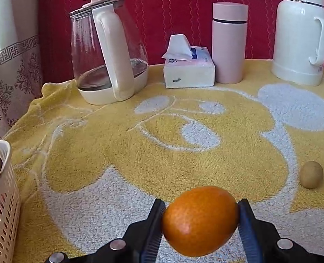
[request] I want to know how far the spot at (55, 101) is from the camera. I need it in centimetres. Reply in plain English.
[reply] The spot at (55, 101) appears at a camera distance of 39.7 centimetres.
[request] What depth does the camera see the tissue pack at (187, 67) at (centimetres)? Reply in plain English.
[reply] The camera is separated from the tissue pack at (187, 67) by 36.5 centimetres.
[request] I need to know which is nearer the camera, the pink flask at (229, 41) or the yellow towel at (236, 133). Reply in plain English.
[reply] In the depth comparison of the pink flask at (229, 41) and the yellow towel at (236, 133), the closer one is the yellow towel.
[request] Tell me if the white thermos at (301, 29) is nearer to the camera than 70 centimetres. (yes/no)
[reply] Yes.
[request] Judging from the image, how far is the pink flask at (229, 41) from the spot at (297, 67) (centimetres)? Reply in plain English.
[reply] A string stretched from the pink flask at (229, 41) to the spot at (297, 67) would measure 15.9 centimetres.
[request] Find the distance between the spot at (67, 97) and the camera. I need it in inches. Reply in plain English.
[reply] The spot at (67, 97) lies at roughly 16.5 inches from the camera.
